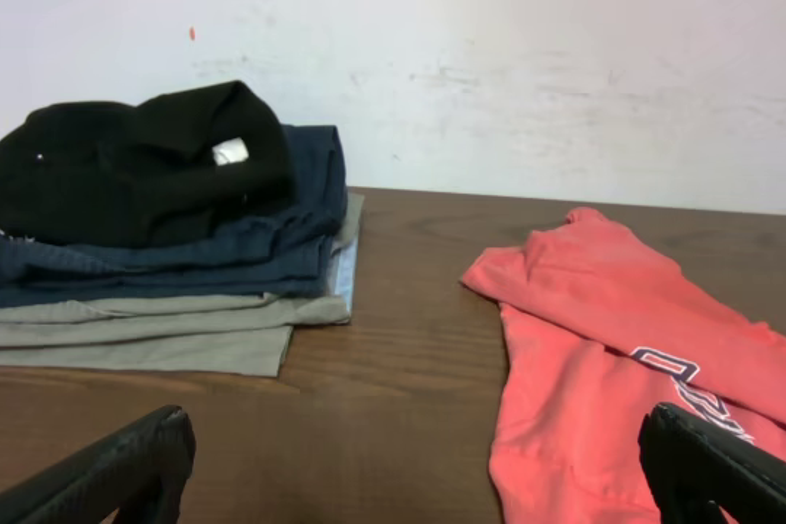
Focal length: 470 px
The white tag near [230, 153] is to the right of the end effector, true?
nope
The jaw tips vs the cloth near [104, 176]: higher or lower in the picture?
In the picture, the jaw tips appear lower than the cloth near [104, 176].
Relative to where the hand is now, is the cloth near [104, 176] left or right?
I'd say left.
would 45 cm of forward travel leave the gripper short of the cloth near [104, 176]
nope
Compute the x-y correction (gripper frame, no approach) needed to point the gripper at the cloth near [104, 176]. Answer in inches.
It's 10 in to the left and 1 in down.
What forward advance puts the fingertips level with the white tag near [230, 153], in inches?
14 in ahead.
